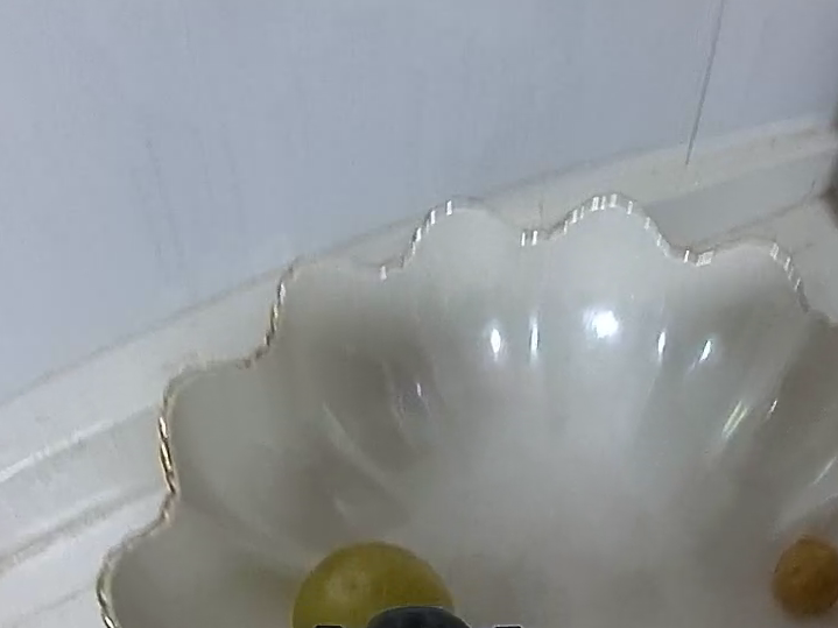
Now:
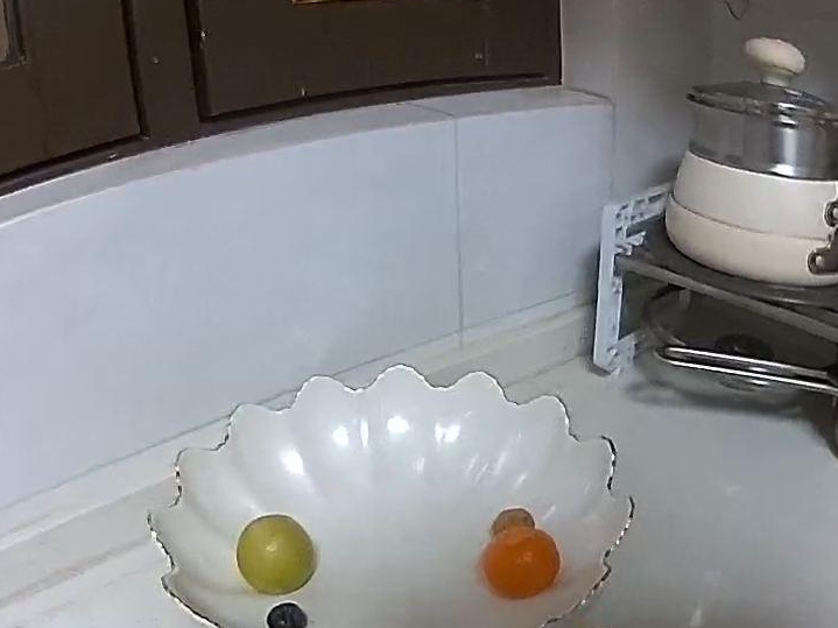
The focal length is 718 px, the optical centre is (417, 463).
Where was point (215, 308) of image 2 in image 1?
[257, 62]
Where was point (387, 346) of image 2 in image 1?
[579, 150]
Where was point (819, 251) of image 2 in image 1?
out of view
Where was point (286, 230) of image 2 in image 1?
out of view
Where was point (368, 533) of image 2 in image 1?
[546, 540]
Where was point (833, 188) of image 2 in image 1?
out of view
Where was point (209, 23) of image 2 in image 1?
out of view
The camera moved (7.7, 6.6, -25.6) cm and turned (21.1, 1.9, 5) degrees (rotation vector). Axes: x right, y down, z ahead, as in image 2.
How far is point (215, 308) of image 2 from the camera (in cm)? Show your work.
Match in image 1: (257, 62)
Lens distortion: too large to triangulate
Estimated depth ≈ 46.8 cm
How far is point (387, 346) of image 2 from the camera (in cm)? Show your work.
Match in image 1: (579, 150)
Lens distortion: too large to triangulate
Estimated depth ≈ 57.3 cm
